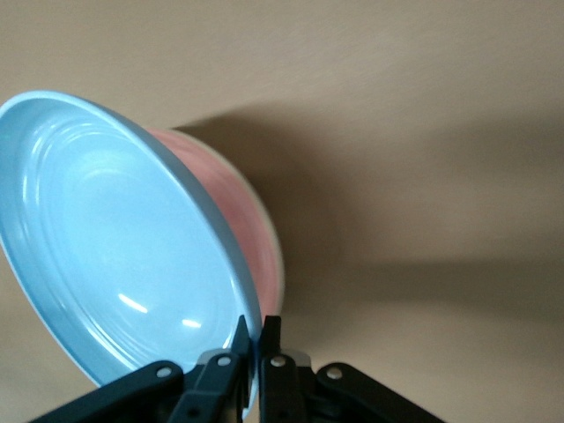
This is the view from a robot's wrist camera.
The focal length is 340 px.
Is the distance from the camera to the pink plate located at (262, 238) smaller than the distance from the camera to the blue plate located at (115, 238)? no
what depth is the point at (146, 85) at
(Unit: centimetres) 25.3 centimeters
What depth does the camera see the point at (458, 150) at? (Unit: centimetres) 18.7 centimeters
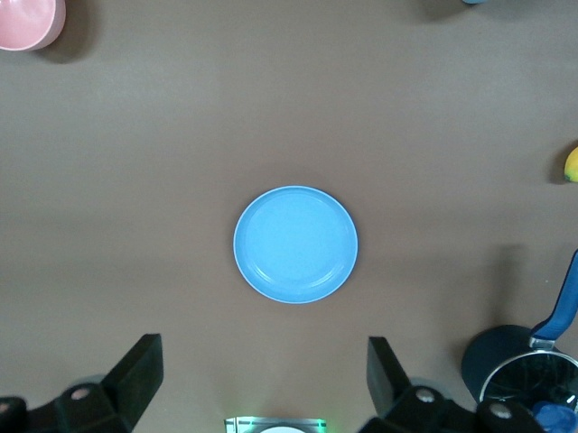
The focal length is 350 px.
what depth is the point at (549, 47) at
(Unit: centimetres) 49.9 centimeters
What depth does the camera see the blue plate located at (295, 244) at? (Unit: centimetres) 58.2 centimeters
